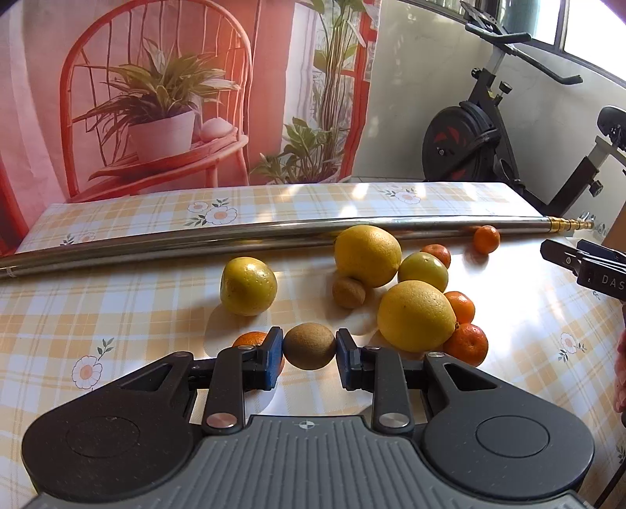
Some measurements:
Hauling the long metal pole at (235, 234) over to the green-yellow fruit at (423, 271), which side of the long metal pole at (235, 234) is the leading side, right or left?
right
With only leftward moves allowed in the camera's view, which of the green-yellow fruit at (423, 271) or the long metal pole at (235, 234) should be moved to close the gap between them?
the green-yellow fruit
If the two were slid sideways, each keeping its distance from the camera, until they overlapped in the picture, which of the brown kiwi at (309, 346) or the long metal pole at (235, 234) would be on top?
the brown kiwi
